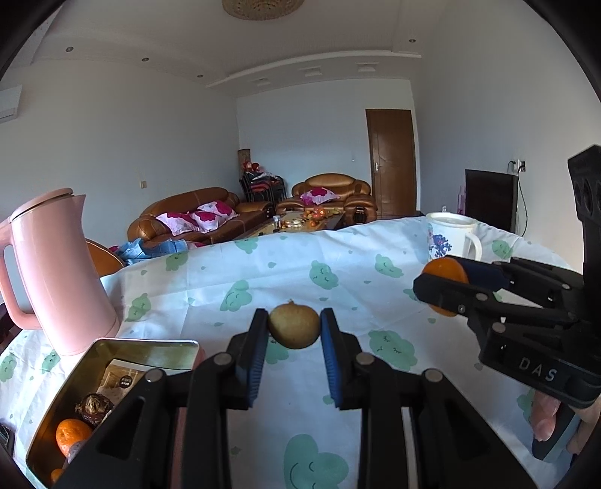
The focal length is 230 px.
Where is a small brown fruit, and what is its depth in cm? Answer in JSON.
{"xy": [293, 323], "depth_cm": 10.6}
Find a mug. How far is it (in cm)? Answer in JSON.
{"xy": [451, 235], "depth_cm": 31.5}
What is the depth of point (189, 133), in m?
2.973
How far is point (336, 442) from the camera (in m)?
0.128
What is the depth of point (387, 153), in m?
3.712
